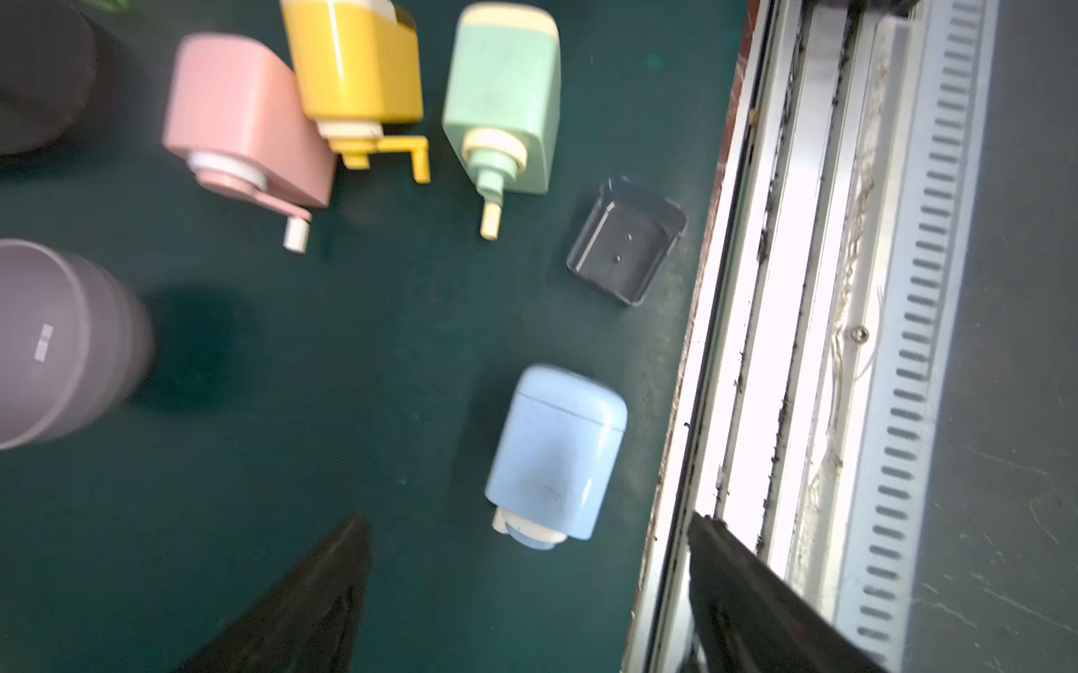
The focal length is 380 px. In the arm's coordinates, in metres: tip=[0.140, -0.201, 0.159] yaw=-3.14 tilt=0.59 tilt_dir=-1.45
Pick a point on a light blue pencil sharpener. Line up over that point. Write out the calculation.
Light blue pencil sharpener: at (559, 445)
Going straight down, the gripper lands at: (547, 466)
Gap right in the picture ≈ 0.005 m
Gap up in the picture ≈ 0.009 m
Picture right, in the arm's axes = (cos(yaw), sin(yaw)) = (cos(-3.14), sin(-3.14)) = (-1.000, -0.002)
Picture up, in the arm's axes = (-sin(yaw), cos(yaw)) = (0.002, -1.000)
Move = gap right * picture right + gap up * picture up = 0.005 * (-1.000, -0.002) + 0.009 * (0.002, -1.000) = (-0.005, -0.009) m
New position = tip + move = (0.140, -0.201) + (-0.005, -0.009) = (0.135, -0.210) m
Length of the move = sqrt((-0.005)^2 + (-0.009)^2) = 0.010 m
Already lined up (within 0.02 m)? 0.010 < 0.02, so yes
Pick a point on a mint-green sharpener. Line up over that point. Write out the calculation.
Mint-green sharpener: at (503, 99)
Going straight down, the gripper lands at: (547, 466)
Gap right in the picture ≈ -0.021 m
Gap up in the picture ≈ 0.165 m
Picture right, in the arm's axes = (cos(yaw), sin(yaw)) = (cos(-3.14), sin(-3.14)) = (-1.000, -0.002)
Picture up, in the arm's axes = (-sin(yaw), cos(yaw)) = (0.002, -1.000)
Move = gap right * picture right + gap up * picture up = -0.021 * (-1.000, -0.002) + 0.165 * (0.002, -1.000) = (0.021, -0.165) m
New position = tip + move = (0.140, -0.201) + (0.021, -0.165) = (0.161, -0.366) m
Length of the move = sqrt(0.021^2 + (-0.165)^2) = 0.166 m
Already lined up (within 0.02 m)? 0.166 >= 0.02, so no
